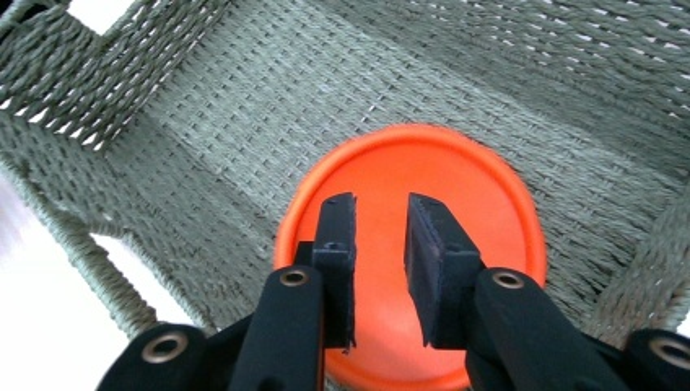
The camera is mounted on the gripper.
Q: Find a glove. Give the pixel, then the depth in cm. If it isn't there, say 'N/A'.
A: N/A
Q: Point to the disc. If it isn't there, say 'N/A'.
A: (472,178)
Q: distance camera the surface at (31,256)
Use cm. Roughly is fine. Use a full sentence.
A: Measured from the camera, the surface at (31,256) is 32 cm away.
